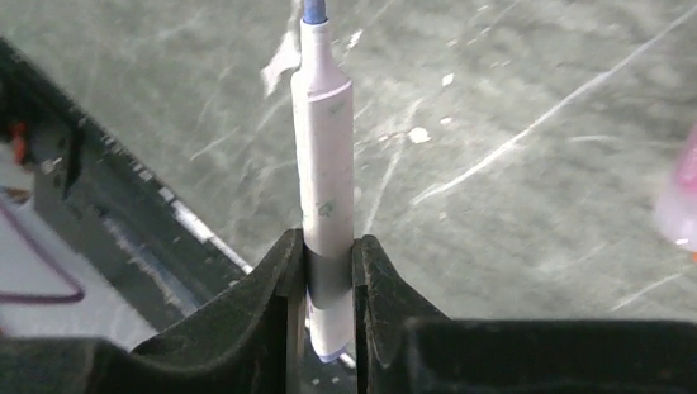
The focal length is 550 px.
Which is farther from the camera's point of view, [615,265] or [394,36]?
[394,36]

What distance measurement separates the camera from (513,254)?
0.236 metres

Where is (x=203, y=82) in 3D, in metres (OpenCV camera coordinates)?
(-0.083, -0.065, 0.312)

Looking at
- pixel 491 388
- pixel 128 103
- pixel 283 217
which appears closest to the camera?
pixel 491 388

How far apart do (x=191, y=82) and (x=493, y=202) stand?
0.613 ft

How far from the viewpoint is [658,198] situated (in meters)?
0.197

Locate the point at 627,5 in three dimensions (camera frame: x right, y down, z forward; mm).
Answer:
(95, -65, 183)

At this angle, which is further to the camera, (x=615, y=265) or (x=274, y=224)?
(x=274, y=224)

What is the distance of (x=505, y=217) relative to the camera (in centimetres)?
23.2

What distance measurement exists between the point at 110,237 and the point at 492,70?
0.314m

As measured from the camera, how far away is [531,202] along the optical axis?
0.224 m

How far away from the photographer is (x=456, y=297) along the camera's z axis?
259mm

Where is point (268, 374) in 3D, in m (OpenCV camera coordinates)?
(-0.011, 0.025, 0.078)

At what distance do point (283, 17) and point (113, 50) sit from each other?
0.145 m

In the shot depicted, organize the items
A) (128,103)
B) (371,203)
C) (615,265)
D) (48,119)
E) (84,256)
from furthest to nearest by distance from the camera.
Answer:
1. (84,256)
2. (48,119)
3. (128,103)
4. (371,203)
5. (615,265)

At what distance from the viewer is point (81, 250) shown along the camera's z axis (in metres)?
0.443

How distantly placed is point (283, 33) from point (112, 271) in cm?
25.5

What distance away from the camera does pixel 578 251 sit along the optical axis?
0.720 feet

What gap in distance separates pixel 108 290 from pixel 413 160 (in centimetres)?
30.5

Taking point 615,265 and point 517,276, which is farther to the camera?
point 517,276

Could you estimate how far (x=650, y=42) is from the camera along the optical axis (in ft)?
0.600

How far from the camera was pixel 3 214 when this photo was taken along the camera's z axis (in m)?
0.501

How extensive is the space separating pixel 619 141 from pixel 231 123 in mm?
200
